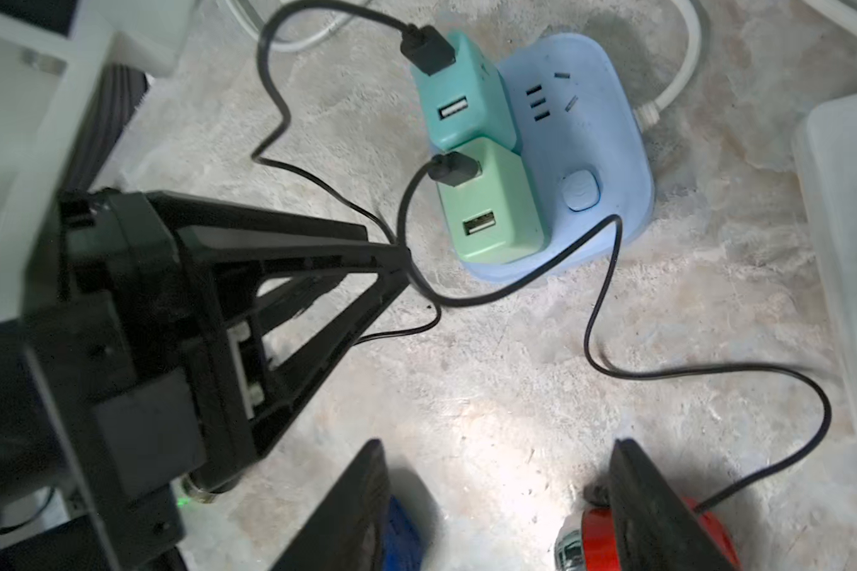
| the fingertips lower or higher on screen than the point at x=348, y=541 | Higher. |
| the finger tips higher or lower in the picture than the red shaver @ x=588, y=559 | Higher. |
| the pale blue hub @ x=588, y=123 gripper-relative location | Right: 4.2 centimeters / up: 4.1 centimeters / forward: 12.3 centimeters. |
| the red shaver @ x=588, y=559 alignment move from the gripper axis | Right: 3.9 centimeters / down: 10.2 centimeters. |
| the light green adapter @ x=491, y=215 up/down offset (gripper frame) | Up: 2.2 centimeters. |
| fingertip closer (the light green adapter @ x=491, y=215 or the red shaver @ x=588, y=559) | The light green adapter. |
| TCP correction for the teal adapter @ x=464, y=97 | Left: 1.1 centimeters / up: 5.6 centimeters. |
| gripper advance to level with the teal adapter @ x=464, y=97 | 9.9 centimeters. |
